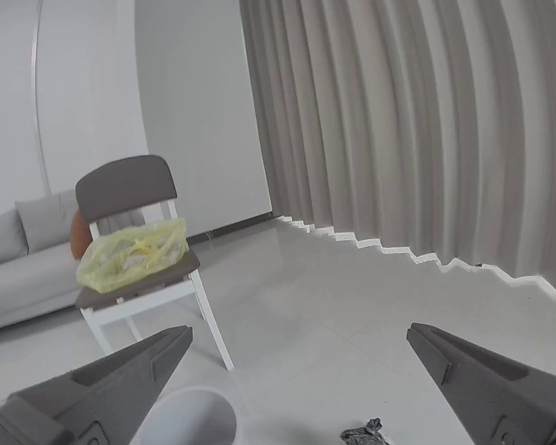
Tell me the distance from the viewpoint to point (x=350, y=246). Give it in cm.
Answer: Roughly 160.2 cm.
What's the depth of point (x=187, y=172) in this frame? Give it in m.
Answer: Approximately 2.103 m.
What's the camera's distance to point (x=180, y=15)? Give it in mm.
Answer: Close to 1750 mm.
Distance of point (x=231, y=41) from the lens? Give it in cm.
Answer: 205.4 cm, roughly.
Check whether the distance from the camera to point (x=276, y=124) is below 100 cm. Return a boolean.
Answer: false
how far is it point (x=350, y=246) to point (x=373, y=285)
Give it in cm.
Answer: 52.5 cm or so.
